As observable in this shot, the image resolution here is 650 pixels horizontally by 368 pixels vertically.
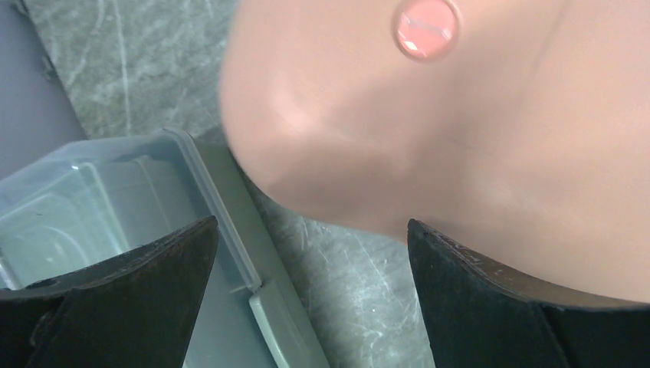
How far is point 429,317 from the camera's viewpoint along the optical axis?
118 mm

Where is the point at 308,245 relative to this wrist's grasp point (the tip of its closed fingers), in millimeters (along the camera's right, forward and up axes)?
(-13, 257, -56)

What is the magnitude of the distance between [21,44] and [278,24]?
0.490 m

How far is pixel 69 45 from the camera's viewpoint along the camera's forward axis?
0.427 meters

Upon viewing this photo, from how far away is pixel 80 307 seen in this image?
67mm

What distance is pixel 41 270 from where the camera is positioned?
0.214 m

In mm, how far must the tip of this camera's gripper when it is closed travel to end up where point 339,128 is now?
48

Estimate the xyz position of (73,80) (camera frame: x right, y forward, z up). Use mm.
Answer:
(-330, 431, 139)

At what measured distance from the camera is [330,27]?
0.158m

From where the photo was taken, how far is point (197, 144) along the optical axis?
316mm

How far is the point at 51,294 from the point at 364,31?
149mm

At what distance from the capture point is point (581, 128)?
0.139m

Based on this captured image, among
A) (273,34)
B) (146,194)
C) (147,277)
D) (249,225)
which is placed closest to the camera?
(147,277)

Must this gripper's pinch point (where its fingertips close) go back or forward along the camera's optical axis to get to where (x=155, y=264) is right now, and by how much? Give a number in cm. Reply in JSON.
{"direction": "back", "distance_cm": 5.4}

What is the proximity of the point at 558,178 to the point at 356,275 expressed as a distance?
0.291 metres

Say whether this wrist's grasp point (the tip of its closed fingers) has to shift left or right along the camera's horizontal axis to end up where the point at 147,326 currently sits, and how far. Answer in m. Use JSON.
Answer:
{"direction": "left", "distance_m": 0.044}

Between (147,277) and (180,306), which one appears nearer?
(147,277)

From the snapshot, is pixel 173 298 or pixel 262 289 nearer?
pixel 173 298

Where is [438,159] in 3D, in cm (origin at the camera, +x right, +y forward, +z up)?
(5.2, 15.2, 1.2)

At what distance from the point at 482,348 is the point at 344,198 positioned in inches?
3.78

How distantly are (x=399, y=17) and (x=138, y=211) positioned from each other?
0.211 metres

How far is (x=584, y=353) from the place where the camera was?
0.172 ft

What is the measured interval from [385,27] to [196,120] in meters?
0.320

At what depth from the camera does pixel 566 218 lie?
0.140m

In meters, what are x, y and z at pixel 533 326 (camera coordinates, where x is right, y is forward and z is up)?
(0.038, 0.060, -0.026)

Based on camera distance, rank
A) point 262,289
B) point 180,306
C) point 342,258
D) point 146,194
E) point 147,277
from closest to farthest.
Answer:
point 147,277 → point 180,306 → point 146,194 → point 262,289 → point 342,258

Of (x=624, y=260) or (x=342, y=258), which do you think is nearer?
(x=624, y=260)
